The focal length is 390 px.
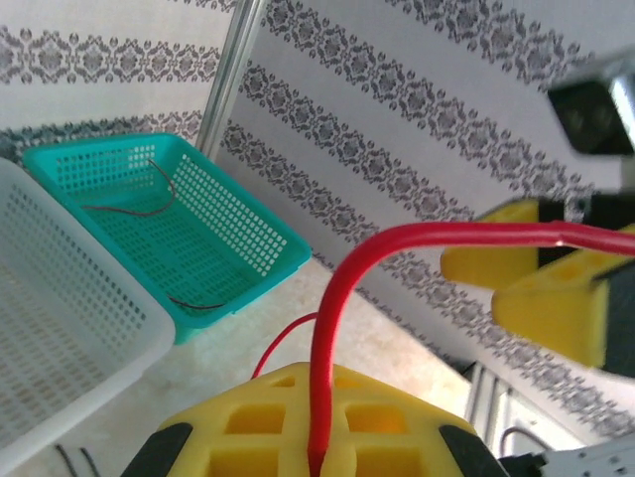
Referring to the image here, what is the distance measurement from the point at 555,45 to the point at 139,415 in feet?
2.322

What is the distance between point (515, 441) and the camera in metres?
0.645

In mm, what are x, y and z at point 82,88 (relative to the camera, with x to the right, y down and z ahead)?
(-340, -227, 576)

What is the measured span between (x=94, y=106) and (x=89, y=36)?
11.0 cm

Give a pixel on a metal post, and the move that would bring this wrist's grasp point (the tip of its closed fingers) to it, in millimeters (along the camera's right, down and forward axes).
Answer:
(223,89), offset (-179, -343, 699)

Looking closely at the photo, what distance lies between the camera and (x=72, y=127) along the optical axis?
1.977 feet

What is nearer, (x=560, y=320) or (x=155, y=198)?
(x=560, y=320)

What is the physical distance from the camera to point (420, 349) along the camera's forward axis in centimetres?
71.2

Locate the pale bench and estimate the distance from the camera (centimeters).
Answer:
[228, 348], 54.2 centimeters

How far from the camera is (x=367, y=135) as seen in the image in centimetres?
70.8

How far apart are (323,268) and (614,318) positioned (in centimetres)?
64.4

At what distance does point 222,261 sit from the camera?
0.655 m

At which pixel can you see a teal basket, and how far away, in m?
(253, 238), 0.652 m

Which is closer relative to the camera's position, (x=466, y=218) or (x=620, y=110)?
(x=620, y=110)

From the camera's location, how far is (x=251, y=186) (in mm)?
878

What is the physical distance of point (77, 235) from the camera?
0.441 m

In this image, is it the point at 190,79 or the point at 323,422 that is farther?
the point at 190,79

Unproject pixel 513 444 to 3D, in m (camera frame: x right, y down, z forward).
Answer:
(0.335, 0.335, 0.638)

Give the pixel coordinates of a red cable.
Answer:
[327,298]

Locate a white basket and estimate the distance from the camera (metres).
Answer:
(69,298), 0.462 metres

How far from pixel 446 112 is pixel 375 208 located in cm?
21.2

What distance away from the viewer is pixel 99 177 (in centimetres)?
61.3
